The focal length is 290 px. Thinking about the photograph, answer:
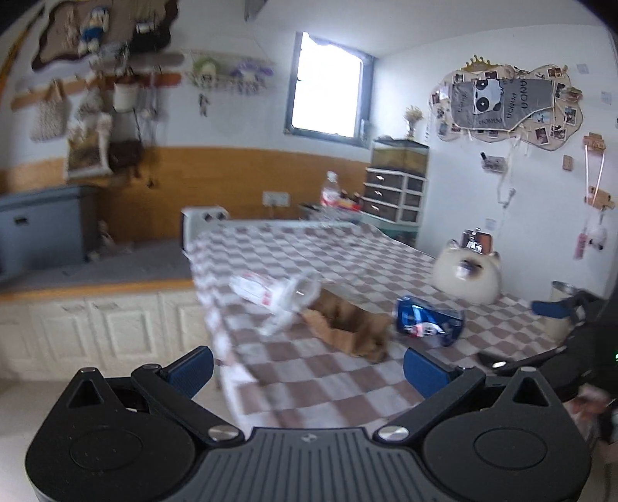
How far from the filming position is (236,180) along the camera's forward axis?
5.224 feet

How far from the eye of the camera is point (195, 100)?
51.36 inches

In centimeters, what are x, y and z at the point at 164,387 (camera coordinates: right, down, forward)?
(-4.7, 3.4, 8.1)

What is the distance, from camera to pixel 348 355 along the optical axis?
0.35 meters

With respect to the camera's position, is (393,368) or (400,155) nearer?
(393,368)

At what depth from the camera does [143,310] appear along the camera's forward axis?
1078mm

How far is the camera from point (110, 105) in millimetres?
1070

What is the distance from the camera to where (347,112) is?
5.950 feet

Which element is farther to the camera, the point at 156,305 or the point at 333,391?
the point at 156,305

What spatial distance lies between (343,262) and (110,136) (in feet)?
4.73

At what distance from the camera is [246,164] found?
5.193 ft

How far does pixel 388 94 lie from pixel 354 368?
2002 mm

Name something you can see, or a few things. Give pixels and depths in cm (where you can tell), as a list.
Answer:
- cardboard [348,328]
- plastic wrap [278,297]: 38.1 cm
- ornament [467,276]: 55.3 cm
- tablecloth [328,255]: 75.8 cm
- can [429,323]: 36.3 cm

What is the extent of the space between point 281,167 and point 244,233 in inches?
39.46

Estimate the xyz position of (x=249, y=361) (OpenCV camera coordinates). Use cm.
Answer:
(-6.7, 9.0, 31.6)

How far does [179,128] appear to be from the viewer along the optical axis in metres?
1.33

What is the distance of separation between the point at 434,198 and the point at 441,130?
0.40 meters

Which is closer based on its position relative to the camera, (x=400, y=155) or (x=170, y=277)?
(x=170, y=277)
